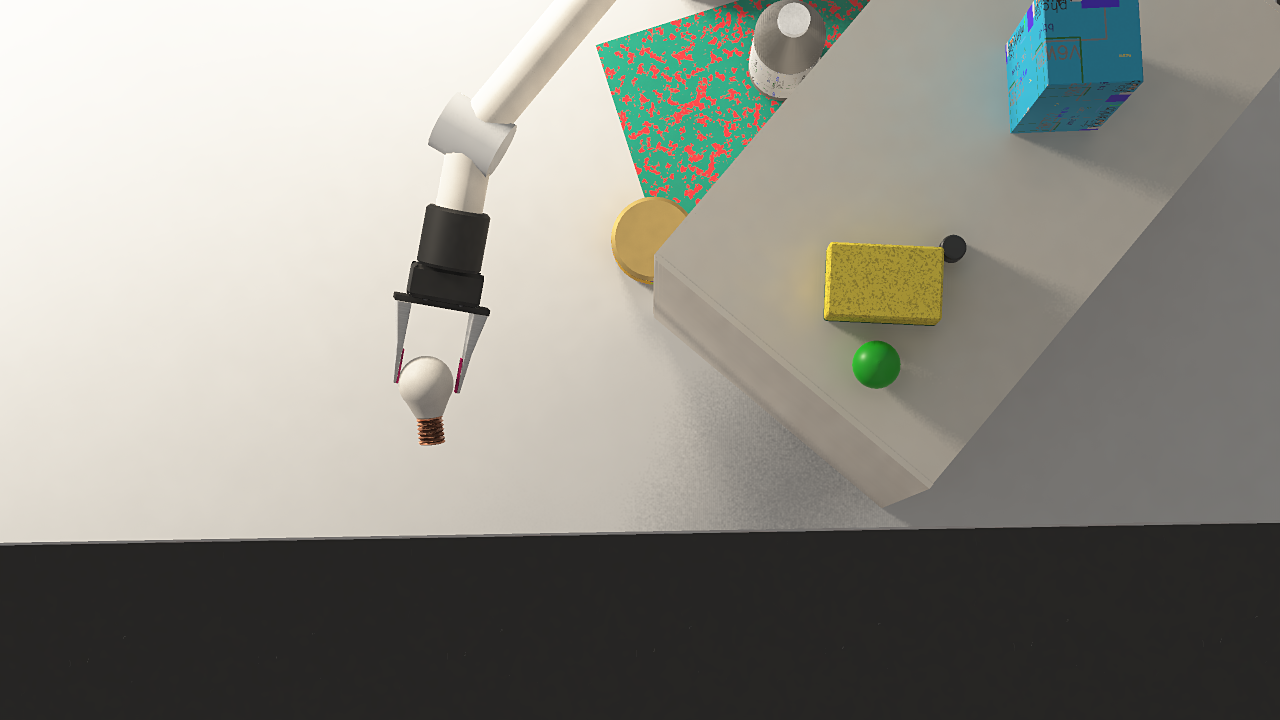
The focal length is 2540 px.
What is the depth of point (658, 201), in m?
2.52
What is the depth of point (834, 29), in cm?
257.4
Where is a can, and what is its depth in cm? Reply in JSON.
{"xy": [643, 235], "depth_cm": 251.9}
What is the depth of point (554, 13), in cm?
232.7
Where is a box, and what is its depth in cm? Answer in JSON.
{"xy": [1072, 64], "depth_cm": 192.9}
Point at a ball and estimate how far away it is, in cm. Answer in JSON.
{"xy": [876, 364], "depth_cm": 206.9}
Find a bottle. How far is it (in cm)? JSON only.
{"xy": [785, 47], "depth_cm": 238.9}
